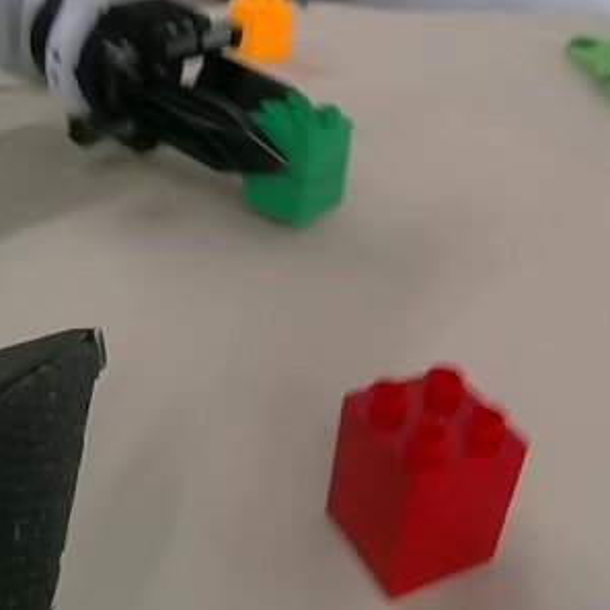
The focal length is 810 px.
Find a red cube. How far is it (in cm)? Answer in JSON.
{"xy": [428, 456], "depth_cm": 16.7}
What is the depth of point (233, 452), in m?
0.22
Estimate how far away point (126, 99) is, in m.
0.34
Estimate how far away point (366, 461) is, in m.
0.18
